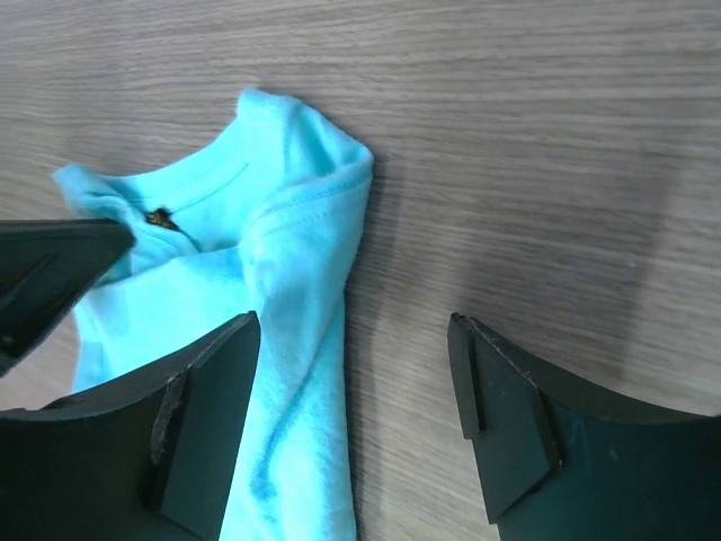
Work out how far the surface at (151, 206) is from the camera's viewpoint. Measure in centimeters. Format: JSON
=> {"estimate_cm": 22.5}
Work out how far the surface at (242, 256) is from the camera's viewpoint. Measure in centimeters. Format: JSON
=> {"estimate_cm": 18.8}
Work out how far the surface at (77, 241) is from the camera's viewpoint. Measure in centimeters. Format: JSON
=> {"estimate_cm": 21.4}
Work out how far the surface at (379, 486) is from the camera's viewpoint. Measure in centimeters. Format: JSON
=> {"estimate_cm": 18.2}
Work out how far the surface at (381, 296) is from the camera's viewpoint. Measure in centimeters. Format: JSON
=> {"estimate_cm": 16.8}
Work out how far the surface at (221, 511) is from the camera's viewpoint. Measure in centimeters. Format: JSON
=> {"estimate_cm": 11.2}
